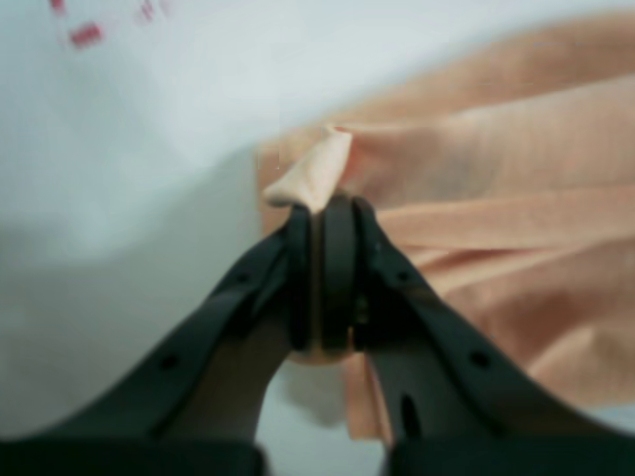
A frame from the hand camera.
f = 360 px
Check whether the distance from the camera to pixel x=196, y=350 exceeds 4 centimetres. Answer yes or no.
yes
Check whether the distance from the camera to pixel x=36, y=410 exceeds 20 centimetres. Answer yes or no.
yes
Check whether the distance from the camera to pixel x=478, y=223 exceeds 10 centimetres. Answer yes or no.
yes
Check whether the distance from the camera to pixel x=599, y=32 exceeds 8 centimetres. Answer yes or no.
yes
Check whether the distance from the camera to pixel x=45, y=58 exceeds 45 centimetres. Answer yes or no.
no
